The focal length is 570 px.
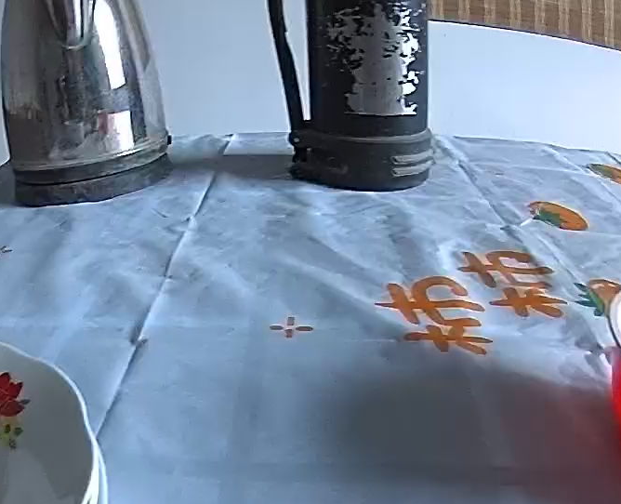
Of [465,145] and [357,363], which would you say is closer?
[357,363]

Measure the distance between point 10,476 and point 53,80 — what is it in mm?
397

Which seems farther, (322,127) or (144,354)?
(322,127)

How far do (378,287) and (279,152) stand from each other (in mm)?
311

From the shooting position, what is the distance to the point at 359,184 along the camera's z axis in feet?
1.618

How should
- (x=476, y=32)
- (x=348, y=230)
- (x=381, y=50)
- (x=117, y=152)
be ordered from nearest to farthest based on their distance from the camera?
(x=348, y=230) → (x=381, y=50) → (x=117, y=152) → (x=476, y=32)

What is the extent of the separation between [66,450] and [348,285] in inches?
8.13

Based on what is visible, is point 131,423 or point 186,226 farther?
point 186,226

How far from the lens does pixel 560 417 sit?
0.755 feet

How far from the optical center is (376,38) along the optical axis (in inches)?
17.55

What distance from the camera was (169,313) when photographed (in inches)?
11.92

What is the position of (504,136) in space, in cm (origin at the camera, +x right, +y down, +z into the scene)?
(63.9, -39.7, 178.5)

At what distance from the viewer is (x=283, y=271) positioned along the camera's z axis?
0.350 metres

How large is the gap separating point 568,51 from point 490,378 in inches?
69.57

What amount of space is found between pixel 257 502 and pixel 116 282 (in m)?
0.195

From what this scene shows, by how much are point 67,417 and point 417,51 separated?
16.26 inches

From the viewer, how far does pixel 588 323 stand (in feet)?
1.001

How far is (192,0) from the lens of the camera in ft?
5.333

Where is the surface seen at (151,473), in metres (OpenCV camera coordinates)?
(-0.058, 0.082, 0.195)

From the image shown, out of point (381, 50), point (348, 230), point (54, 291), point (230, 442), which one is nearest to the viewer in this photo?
point (230, 442)

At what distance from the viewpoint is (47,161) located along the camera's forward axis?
1.564ft

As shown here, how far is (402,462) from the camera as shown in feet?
0.673

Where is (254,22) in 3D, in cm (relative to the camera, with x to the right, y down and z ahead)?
(-14.4, -71.0, 165.6)
